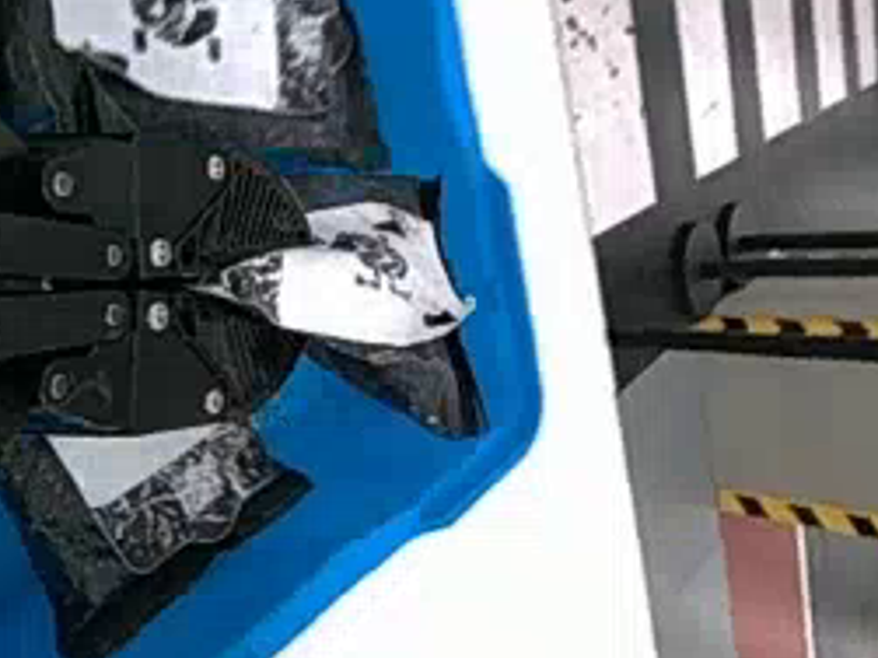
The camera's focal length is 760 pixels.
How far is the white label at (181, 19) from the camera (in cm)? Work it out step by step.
Physical size ≈ 6.6 cm
Endpoints: (55, 8), (275, 28)
Apparent size = √((275 - 55)² + (28 - 8)²) = 221 px
Distance from the camera = focal length · physical size / apparent size = 760 · 6.6 / 221 = 22.7 cm
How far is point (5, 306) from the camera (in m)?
0.121
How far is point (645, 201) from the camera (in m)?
2.245
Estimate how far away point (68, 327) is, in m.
0.135
